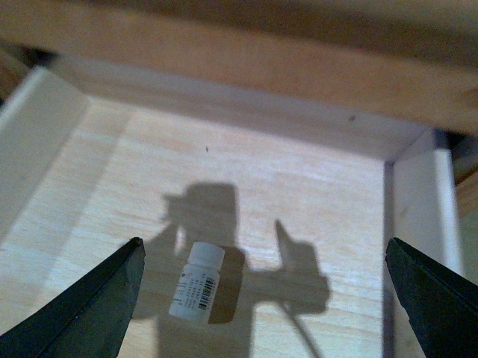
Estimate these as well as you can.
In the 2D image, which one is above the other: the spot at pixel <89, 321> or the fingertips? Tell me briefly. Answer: The fingertips appear above the spot at pixel <89, 321> in the 2D image.
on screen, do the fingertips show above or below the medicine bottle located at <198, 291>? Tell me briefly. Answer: In the image, the fingertips are above the medicine bottle located at <198, 291>.
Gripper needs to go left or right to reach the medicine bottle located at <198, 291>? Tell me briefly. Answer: Left, judging by the image.
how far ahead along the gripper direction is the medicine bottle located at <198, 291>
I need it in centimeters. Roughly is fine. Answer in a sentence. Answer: It's 7 centimetres.
